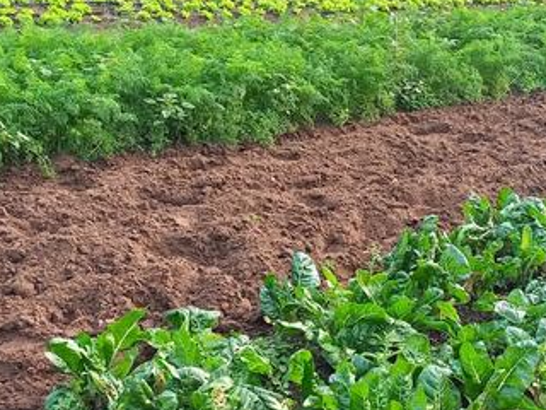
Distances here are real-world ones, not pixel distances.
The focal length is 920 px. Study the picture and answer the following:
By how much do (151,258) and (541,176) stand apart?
3826mm

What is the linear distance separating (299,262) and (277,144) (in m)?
3.19

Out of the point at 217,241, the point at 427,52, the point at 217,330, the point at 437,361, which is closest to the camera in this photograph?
the point at 437,361

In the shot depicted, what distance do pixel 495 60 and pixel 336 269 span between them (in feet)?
17.0

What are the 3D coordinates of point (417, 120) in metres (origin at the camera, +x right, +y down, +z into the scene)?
(1.50, -0.88, 9.49)

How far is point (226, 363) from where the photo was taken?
4172 mm

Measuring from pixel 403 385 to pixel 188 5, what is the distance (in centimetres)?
1063

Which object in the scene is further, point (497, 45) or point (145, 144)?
point (497, 45)

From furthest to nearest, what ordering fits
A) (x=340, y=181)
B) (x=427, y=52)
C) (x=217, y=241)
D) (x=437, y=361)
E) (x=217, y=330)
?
(x=427, y=52)
(x=340, y=181)
(x=217, y=241)
(x=217, y=330)
(x=437, y=361)

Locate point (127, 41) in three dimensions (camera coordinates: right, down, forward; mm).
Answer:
(-1422, -1600, 9166)

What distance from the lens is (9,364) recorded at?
190 inches

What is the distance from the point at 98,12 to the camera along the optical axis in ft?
44.5

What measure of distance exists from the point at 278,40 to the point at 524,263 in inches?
193

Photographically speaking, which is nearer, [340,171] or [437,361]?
[437,361]

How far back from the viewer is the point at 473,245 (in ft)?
20.5

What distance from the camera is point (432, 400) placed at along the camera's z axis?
160 inches

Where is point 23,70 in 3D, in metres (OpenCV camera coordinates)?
(-2.06, -1.11, 7.80)

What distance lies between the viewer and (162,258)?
6.04 meters

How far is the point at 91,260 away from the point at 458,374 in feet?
8.60

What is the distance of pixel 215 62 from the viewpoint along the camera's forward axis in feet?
27.6

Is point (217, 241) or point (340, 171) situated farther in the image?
point (340, 171)

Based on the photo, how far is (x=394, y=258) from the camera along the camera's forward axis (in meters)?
5.69

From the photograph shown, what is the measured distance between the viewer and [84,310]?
5420mm
